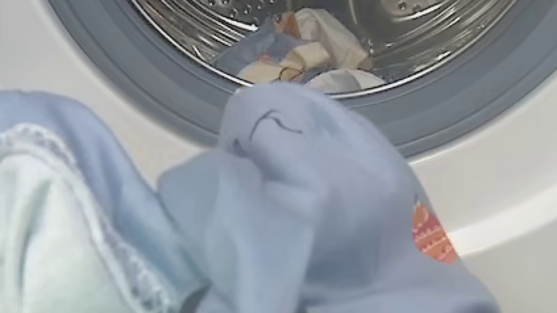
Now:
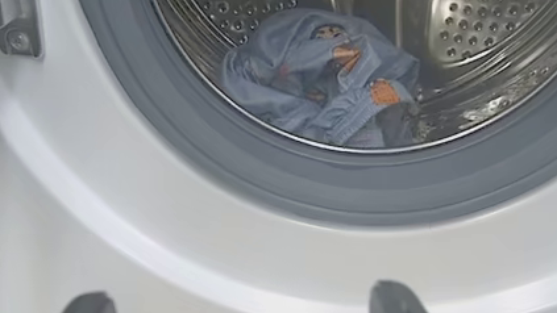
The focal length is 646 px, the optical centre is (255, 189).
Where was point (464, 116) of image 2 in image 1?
[413, 70]
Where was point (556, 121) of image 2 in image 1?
[492, 64]
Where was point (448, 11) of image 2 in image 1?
out of view
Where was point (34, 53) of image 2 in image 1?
out of view
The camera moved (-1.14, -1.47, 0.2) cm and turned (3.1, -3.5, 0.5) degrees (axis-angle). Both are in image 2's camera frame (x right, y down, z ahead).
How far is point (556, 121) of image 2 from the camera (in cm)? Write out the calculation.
In image 1: (492, 64)
Lens distortion: small
Without the rotation = (492, 64) rotated by (-3.1, 3.5, -0.5) degrees = (534, 95)
Shift in y = 95 - 121 = -26 px
Pixels from centre = 95 - 189 = -94 px
Depth = (focal length × move down - pixels from centre × move ahead) / shift = (646 × (-1.47) - (-94) × 0.2) / (-26) = (-949.62 - (-18.8)) / (-26) = -930.82 / (-26) = 35.8 cm
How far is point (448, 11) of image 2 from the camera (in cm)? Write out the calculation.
In image 1: out of view, so can't triangulate
Depth ≈ 61.3 cm
